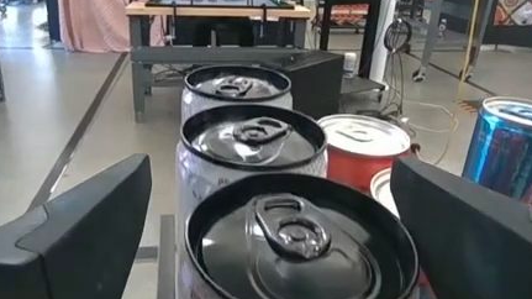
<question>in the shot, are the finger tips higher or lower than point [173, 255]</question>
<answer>In the shot, the finger tips appear higher than point [173, 255].</answer>
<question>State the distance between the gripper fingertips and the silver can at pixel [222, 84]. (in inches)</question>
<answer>Estimated at 3.7 in.</answer>
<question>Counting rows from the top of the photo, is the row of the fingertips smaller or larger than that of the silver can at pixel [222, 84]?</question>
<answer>The row number is larger for the fingertips.</answer>
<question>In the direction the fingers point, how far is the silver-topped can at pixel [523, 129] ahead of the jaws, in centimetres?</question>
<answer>The silver-topped can at pixel [523, 129] is 10.7 cm ahead.</answer>
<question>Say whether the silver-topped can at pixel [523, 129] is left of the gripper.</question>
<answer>No</answer>
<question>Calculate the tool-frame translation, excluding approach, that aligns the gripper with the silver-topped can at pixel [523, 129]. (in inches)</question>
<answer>In the end effector's frame, pointing the fingers straight at the silver-topped can at pixel [523, 129] calls for a shift of 5.9 in to the right and 1.3 in down.</answer>
